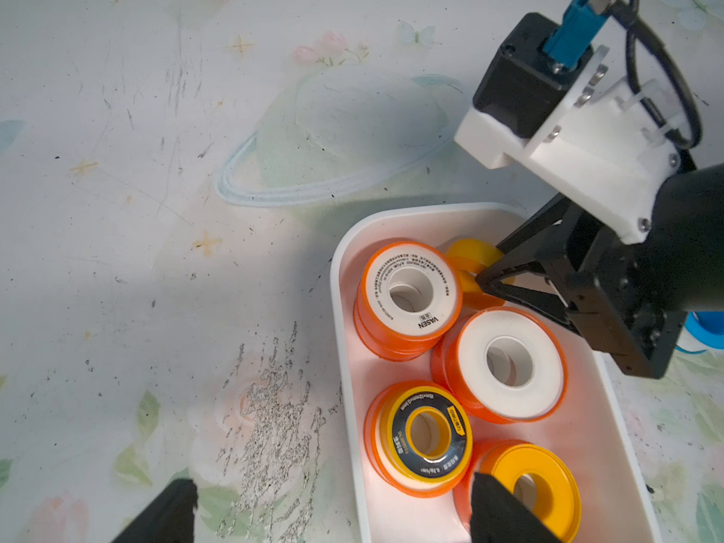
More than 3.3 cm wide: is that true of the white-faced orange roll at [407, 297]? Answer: yes
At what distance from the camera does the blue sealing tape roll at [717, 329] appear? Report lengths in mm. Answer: 280
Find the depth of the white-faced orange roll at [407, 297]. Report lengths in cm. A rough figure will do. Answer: 25
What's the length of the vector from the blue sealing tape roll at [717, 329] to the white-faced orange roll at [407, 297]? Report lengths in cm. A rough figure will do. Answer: 26
